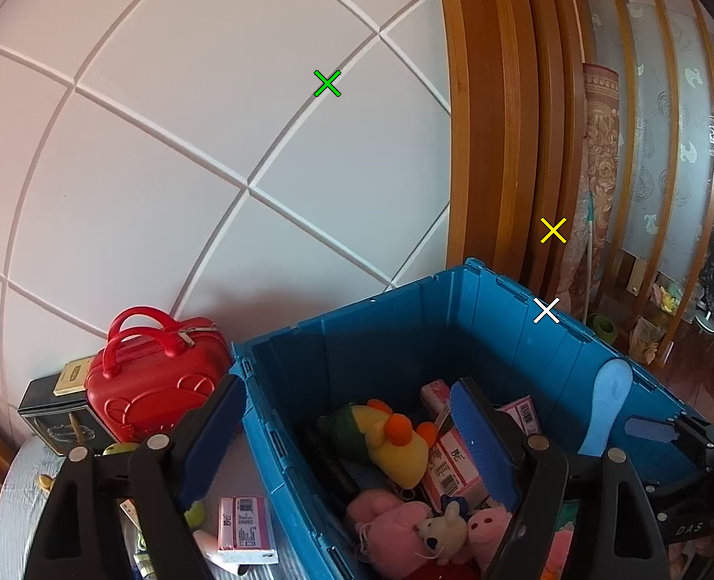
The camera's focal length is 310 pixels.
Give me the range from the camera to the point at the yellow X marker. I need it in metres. 0.786
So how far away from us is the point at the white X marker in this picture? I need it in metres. 0.374
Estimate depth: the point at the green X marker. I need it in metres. 0.486
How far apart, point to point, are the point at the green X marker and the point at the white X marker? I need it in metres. 0.540
